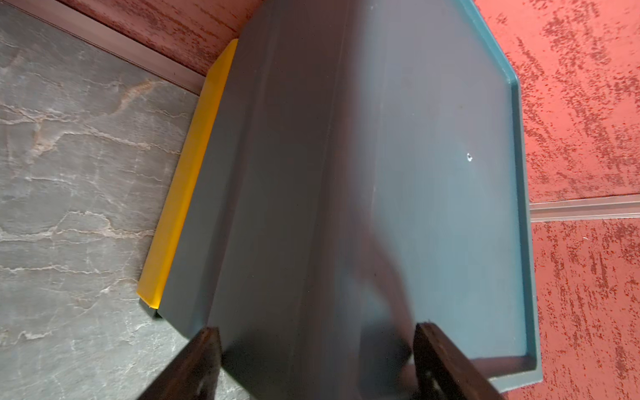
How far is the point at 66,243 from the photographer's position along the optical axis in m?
0.209

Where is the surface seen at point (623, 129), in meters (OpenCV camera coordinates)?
(0.342, -0.075, 0.316)

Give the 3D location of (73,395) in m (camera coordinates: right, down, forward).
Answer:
(-0.175, 0.128, 0.207)

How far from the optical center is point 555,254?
595mm

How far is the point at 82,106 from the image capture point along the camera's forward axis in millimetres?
219

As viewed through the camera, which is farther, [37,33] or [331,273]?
[37,33]

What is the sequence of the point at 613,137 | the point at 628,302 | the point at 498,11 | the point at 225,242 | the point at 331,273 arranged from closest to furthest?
the point at 331,273, the point at 225,242, the point at 498,11, the point at 613,137, the point at 628,302

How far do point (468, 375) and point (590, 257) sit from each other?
0.685m

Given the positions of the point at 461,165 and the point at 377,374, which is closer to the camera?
the point at 377,374

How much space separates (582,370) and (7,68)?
86.6 cm

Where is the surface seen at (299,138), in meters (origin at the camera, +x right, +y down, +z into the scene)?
(-0.008, -0.022, 0.107)

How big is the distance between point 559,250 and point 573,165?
25.1cm

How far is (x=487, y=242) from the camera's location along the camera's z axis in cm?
15.5

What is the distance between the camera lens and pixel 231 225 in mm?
131

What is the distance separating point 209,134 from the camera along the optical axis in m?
0.209

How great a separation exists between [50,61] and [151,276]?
17.4 centimetres

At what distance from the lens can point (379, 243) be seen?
9.2 cm

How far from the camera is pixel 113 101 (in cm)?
23.3

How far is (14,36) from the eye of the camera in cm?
19.6

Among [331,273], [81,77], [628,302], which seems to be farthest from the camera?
[628,302]

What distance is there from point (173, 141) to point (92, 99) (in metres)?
0.066

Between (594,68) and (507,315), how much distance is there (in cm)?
22.0
